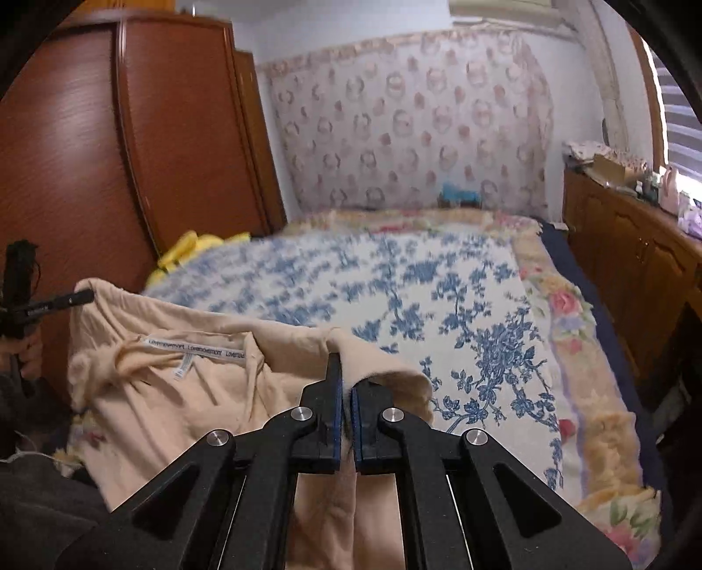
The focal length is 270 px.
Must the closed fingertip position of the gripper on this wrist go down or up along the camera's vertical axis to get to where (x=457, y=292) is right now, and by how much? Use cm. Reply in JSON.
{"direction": "up", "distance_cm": 3.4}

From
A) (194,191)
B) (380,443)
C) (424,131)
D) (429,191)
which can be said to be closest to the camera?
(380,443)

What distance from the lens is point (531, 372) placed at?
174 millimetres

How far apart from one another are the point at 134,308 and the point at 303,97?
227.2 centimetres

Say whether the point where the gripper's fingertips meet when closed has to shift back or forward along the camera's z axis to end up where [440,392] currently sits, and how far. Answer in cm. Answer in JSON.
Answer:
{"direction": "forward", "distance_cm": 5.6}

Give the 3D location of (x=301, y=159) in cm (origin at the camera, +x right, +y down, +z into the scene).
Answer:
(-36.7, -114.2, 216.3)

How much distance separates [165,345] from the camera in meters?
0.222

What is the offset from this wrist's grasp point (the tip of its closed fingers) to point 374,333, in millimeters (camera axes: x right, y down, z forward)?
(28, 6, 132)

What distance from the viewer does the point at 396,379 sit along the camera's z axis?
0.359 ft

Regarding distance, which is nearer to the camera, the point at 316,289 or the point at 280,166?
the point at 316,289

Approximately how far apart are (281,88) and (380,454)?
8.461 ft

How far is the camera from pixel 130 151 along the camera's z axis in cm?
68.7

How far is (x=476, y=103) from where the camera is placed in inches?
56.25

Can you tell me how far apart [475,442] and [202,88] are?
59.45 inches

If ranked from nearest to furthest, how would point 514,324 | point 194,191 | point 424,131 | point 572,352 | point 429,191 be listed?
point 514,324 → point 572,352 → point 194,191 → point 424,131 → point 429,191

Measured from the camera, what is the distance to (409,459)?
60mm

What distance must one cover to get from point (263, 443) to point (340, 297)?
0.857 ft

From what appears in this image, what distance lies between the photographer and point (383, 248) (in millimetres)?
418

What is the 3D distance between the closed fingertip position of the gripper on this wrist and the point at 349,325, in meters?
0.149

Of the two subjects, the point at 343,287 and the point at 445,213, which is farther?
the point at 445,213

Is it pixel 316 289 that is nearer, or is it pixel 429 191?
pixel 316 289

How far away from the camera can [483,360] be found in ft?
0.657

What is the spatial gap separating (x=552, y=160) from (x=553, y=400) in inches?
83.94

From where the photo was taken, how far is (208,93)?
37.40 inches

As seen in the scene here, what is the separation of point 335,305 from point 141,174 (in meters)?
1.003

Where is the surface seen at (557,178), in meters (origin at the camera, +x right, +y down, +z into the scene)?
(1.600, -0.839, 1.434)

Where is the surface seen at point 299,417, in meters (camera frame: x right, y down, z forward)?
(-0.014, 0.040, 0.078)
